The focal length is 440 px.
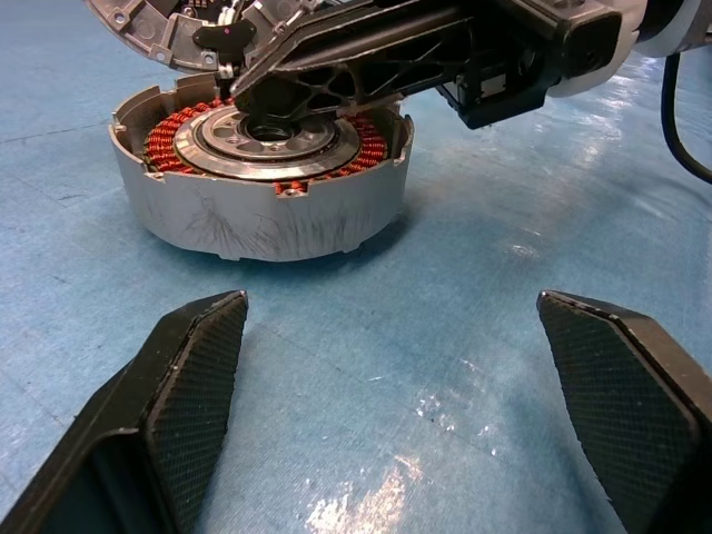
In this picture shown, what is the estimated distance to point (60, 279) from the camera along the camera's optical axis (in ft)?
0.405

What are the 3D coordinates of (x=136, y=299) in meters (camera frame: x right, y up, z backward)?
(-0.061, -0.008, -0.121)

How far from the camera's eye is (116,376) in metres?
0.067

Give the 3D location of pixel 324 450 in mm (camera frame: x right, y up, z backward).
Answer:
(-7, -38, -94)

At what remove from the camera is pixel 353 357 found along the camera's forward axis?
11.4 cm

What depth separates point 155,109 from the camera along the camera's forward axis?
15.4 centimetres

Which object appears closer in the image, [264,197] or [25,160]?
[264,197]

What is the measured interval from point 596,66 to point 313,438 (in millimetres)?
113

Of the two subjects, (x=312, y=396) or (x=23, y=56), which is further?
(x=23, y=56)

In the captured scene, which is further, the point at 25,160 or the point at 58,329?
the point at 25,160

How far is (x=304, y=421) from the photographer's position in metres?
0.099

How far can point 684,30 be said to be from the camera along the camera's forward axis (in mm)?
134

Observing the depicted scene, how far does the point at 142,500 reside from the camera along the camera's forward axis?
0.062 metres

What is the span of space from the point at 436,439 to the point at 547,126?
220 mm

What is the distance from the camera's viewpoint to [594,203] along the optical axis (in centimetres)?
19.1

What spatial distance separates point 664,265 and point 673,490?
0.407 ft

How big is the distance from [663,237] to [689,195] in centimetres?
5.0

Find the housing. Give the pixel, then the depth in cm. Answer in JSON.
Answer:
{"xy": [267, 211], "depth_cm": 11.3}
